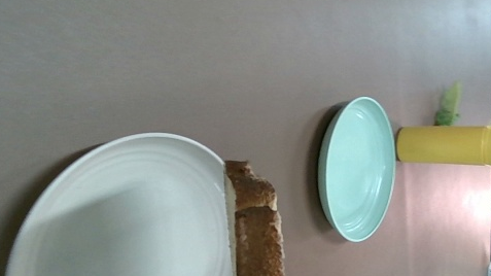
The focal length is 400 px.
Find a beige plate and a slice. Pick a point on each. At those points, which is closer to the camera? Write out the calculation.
Beige plate: pixel (115, 267), depth: about 28.2 cm
Slice: pixel (258, 261), depth: about 13.7 cm
Comparison: 13.7 < 28.2
Answer: slice
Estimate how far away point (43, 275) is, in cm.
24.7
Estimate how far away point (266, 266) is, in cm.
13.6
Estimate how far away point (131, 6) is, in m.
0.294
